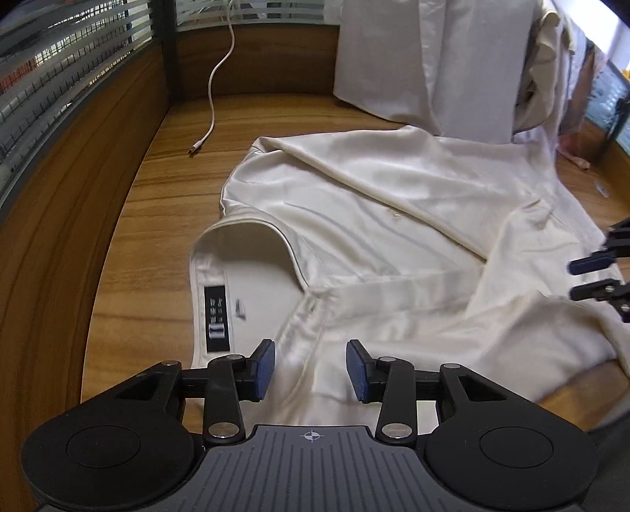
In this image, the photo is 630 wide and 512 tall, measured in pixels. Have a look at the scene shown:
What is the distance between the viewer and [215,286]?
23.1cm

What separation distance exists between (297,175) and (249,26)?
286 millimetres

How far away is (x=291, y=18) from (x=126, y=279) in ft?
1.43

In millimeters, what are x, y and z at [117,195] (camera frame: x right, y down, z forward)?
(-212, -81, 263)

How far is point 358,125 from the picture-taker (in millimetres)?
407

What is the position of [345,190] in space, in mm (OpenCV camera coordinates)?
(32, -85, 308)

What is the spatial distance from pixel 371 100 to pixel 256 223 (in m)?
0.33

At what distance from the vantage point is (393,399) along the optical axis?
75mm

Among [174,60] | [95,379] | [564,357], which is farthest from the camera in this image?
[174,60]

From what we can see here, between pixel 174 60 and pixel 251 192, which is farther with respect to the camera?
pixel 174 60

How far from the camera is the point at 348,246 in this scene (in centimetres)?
26.6

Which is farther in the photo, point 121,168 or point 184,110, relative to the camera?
point 184,110

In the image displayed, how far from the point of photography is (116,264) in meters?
0.23

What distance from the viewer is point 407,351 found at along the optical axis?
21.7cm

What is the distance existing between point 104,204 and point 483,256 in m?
0.39

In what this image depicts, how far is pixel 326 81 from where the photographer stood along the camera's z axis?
435 millimetres

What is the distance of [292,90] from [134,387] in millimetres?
504

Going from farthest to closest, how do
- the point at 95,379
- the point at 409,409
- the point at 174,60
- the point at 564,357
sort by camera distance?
the point at 174,60 > the point at 564,357 > the point at 95,379 > the point at 409,409

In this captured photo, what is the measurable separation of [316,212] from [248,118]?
217 mm

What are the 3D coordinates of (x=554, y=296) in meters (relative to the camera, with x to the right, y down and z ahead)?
(0.280, 0.030, 0.266)

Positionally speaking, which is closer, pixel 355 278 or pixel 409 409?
pixel 409 409

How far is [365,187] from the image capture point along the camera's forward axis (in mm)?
306

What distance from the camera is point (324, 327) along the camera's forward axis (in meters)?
0.22
